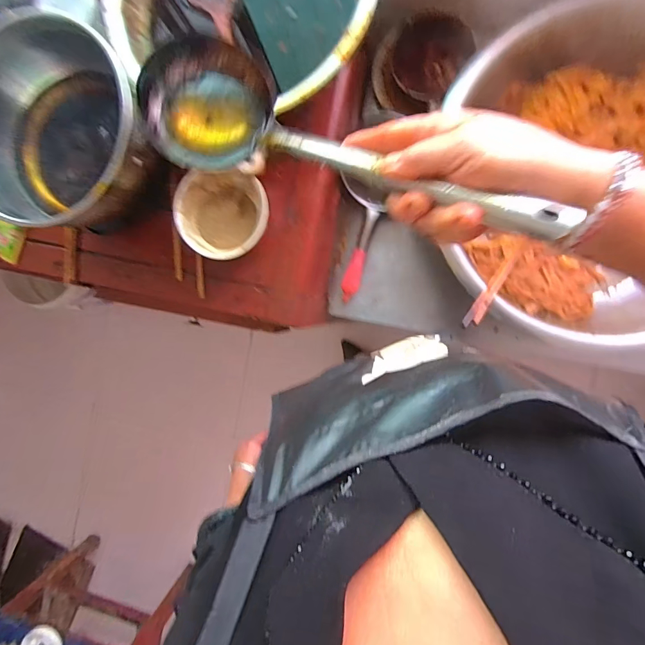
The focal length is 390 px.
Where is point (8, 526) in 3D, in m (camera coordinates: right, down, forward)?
(-1.312, 0.853, 1.635)

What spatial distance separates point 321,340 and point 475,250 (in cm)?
82.4

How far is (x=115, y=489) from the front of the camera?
173.2 cm

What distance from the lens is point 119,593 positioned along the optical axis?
1666 mm

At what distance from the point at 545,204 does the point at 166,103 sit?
0.34 meters

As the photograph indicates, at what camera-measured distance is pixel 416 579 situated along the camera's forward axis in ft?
0.59

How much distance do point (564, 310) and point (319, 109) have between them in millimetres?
552

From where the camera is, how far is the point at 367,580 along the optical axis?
0.19 metres

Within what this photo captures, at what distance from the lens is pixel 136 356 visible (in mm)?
1706

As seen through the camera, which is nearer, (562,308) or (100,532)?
(562,308)

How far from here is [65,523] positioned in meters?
1.64

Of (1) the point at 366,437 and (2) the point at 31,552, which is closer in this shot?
(1) the point at 366,437

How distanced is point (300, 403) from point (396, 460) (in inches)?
8.07

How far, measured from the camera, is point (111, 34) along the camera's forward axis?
0.51 metres

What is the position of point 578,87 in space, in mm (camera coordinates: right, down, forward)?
(437, -402, 668)

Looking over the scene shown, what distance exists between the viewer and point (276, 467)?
296 millimetres

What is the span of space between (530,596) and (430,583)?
0.132 ft

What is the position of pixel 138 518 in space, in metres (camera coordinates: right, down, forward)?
(-0.823, 0.875, 1.748)

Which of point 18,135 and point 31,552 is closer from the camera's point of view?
point 18,135

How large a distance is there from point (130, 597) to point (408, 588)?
2004mm

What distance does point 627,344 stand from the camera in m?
0.56

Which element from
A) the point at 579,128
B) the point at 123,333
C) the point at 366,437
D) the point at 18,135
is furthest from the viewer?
the point at 123,333

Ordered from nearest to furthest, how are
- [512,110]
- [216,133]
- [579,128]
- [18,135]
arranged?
[216,133] < [18,135] < [579,128] < [512,110]
